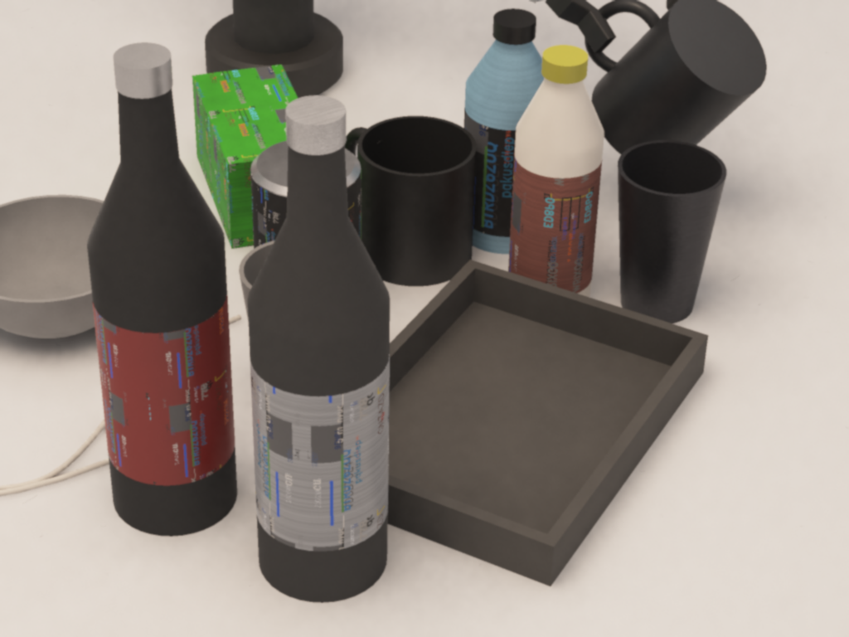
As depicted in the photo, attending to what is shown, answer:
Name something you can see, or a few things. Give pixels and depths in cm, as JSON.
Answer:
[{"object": "mug", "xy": [415, 207], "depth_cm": 130.4}, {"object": "tray", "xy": [525, 415], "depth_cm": 122.1}]

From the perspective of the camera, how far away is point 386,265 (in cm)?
133.9

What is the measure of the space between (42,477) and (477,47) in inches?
25.63

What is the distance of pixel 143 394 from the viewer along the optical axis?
106.3 centimetres

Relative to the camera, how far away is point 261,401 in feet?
3.331

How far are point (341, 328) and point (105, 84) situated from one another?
673mm

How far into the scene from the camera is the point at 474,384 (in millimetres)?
1246

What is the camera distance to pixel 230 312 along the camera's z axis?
1.313 metres

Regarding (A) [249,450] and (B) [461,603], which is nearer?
(B) [461,603]

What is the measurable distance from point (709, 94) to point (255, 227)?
0.327 m

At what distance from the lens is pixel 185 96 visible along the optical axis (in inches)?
61.49

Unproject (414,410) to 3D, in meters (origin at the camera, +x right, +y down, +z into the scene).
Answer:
(-0.007, 0.060, 1.222)

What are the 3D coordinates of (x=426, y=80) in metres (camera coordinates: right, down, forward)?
(0.002, -0.202, 1.593)

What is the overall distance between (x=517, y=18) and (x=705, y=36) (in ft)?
0.440

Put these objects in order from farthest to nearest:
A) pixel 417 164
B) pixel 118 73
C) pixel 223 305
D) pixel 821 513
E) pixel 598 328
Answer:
1. pixel 417 164
2. pixel 598 328
3. pixel 821 513
4. pixel 223 305
5. pixel 118 73

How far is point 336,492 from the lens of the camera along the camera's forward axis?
1.034 m

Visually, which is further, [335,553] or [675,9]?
[675,9]

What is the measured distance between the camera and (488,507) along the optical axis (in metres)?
1.147
